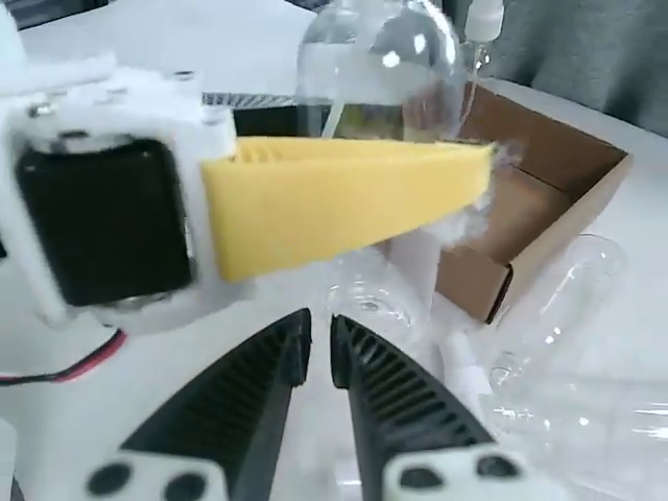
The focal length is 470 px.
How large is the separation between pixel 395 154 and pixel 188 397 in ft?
0.21

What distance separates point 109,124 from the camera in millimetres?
78

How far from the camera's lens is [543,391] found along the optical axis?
10.14 inches

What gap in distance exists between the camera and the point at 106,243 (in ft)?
0.28

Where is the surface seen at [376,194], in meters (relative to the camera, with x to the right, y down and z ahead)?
(0.006, -0.011, 0.093)

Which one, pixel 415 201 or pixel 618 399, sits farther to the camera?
pixel 618 399

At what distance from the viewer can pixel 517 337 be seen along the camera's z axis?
280mm

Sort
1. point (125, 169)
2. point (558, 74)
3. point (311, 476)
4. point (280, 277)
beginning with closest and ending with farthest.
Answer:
point (125, 169)
point (311, 476)
point (280, 277)
point (558, 74)

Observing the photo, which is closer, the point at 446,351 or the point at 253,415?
the point at 253,415

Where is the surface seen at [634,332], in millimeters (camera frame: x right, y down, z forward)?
(175, 49, 285)

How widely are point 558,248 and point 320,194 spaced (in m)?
0.26

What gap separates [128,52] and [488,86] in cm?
38.1

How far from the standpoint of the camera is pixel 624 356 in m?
0.27

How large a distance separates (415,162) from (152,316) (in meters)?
0.06

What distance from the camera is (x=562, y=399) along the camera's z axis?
0.836ft

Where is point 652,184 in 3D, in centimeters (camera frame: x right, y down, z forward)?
(24.9, -5.4, 38.0)

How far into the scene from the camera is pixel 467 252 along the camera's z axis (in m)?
0.26

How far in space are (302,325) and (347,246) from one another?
0.155 feet

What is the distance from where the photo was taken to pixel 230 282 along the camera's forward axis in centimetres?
9.4

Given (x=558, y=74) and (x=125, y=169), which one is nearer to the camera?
(x=125, y=169)

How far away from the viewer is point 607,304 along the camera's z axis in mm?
299

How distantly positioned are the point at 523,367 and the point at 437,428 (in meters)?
0.20

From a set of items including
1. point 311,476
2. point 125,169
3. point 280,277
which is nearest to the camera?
point 125,169
